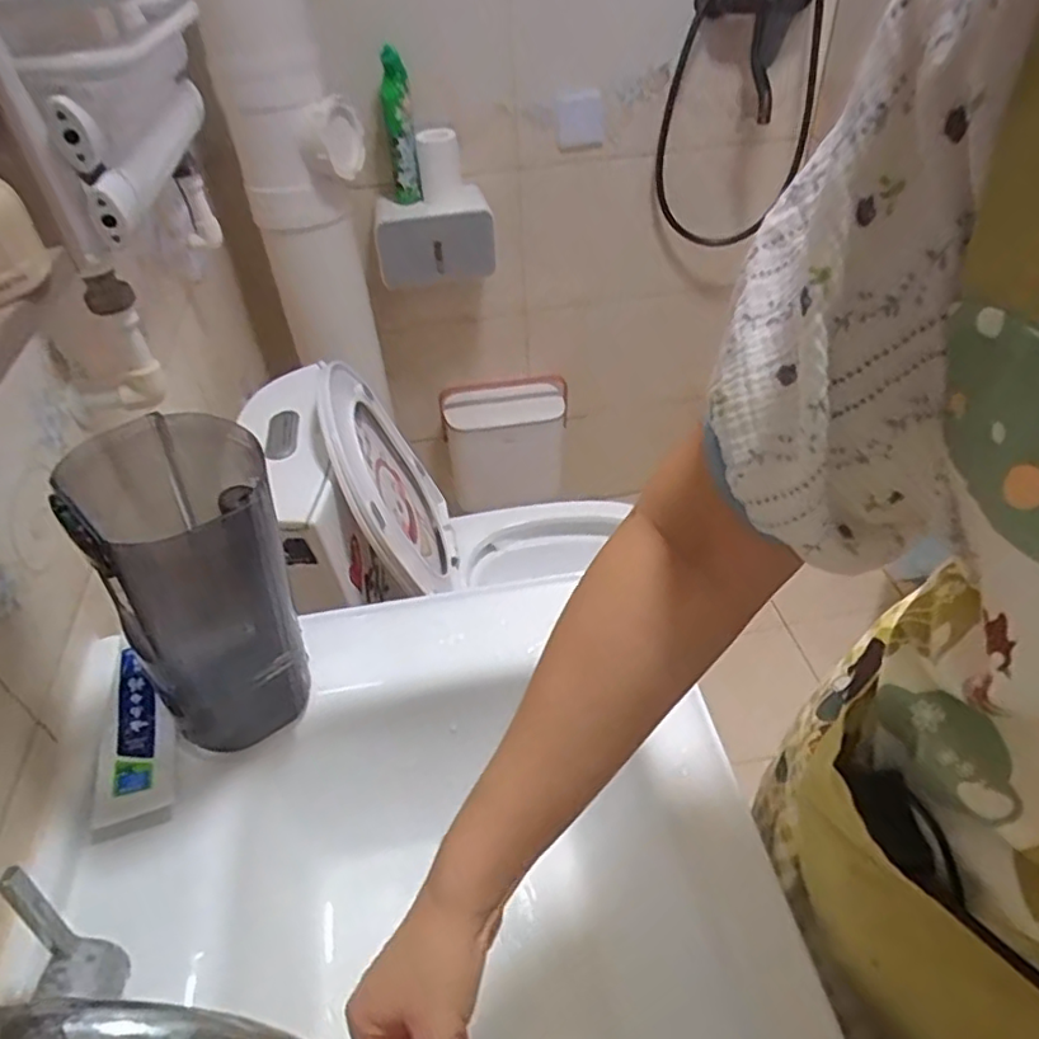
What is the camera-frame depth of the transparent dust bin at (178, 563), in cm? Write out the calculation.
Opposite edges: (123, 423), (296, 720)
Physical size across the line of sight ≈ 24.7 cm
Size in pixels = √((296 - 123)² + (720 - 423)²) = 344 px
Focal length ≈ 720 px
Distance = focal length · physical size / size in pixels = 720 · 24.7 / 344 = 51.7 cm
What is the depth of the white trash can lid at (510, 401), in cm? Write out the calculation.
Opposite edges: (440, 412), (566, 396)
Physical size across the line of sight ≈ 28.6 cm
Size in pixels = √((566 - 440)² + (412 - 396)²) = 127 px
Distance = focal length · physical size / size in pixels = 720 · 28.6 / 127 = 162.1 cm
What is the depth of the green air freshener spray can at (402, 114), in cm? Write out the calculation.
Opposite edges: (388, 43), (407, 205)
Physical size across the line of sight ≈ 27.5 cm
Size in pixels = √((407 - 388)² + (205 - 43)²) = 163 px
Distance = focal length · physical size / size in pixels = 720 · 27.5 / 163 = 121.5 cm
